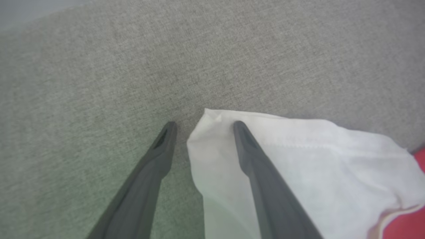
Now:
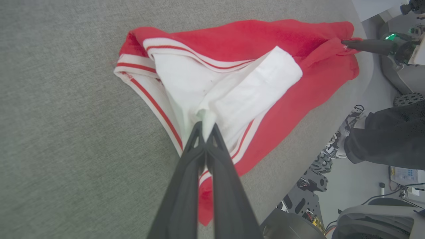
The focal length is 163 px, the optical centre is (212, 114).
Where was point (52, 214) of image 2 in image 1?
out of view
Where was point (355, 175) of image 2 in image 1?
out of view
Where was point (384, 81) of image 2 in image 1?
out of view
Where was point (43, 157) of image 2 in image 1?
out of view
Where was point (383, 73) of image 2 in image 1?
out of view
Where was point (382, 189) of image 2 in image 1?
out of view
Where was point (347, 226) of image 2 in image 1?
out of view
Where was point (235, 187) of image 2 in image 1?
on the gripper
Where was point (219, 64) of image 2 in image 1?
out of view
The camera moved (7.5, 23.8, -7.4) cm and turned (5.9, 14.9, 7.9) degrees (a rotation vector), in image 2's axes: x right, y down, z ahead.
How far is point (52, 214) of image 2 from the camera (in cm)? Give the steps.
In image 1: out of view, so can't triangulate
Depth by eye ≈ 11.1 cm
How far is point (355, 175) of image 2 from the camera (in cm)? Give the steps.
In image 1: out of view, so can't triangulate
Depth by eye ≈ 112.1 cm
